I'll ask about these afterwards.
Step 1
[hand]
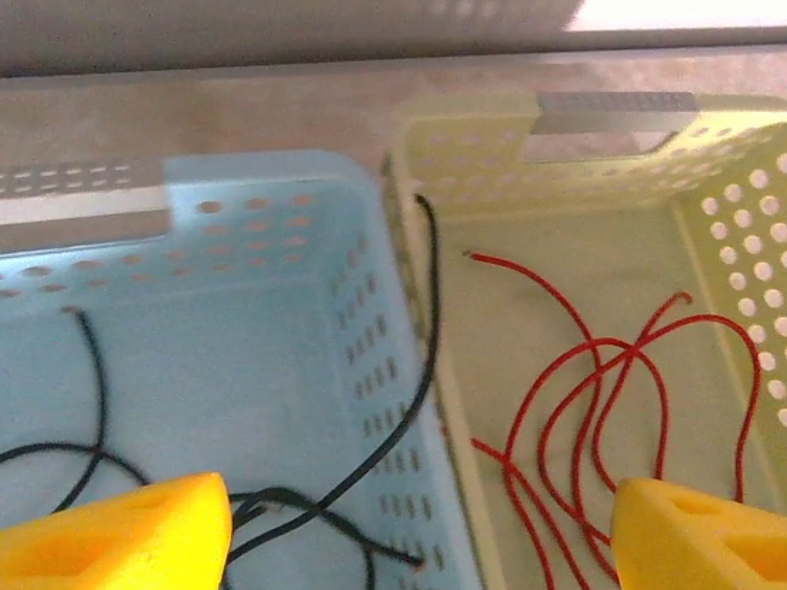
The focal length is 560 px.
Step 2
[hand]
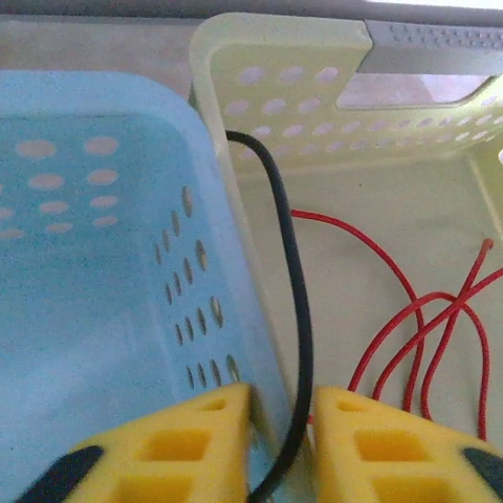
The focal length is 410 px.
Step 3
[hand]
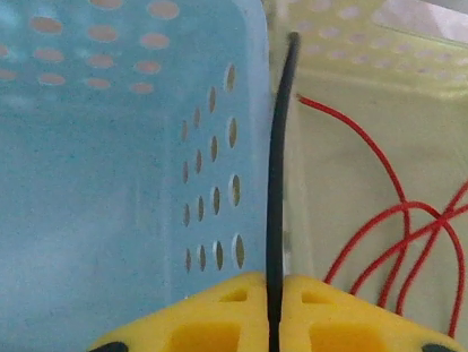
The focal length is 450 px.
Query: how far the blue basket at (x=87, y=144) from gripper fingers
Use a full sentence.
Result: Right now, the blue basket at (x=87, y=144) is 0.114 meters from the gripper tips.
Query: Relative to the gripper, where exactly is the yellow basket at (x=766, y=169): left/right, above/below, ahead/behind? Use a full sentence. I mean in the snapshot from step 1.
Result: The displacement from the fingertips to the yellow basket at (x=766, y=169) in the end-effector frame is 0.174 meters right, 0.010 meters up and 0.210 meters forward.
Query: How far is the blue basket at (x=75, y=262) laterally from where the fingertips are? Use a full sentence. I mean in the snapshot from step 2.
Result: To be in line with the blue basket at (x=75, y=262), the fingertips should slide 0.079 meters left.
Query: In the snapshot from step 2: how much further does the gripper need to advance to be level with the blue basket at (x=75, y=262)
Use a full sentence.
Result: The blue basket at (x=75, y=262) lies ahead of the gripper tips, along the gripper axis, by 0.071 meters.
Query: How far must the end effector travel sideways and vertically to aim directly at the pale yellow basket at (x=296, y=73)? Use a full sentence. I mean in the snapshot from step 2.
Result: In the plane normal to the approach direction, the tool must move to align with the pale yellow basket at (x=296, y=73) by 0.005 meters right and 0.066 meters up.
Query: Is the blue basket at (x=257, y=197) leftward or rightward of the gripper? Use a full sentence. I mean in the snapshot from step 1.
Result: To bring the tool in line with the blue basket at (x=257, y=197), nudge it left.
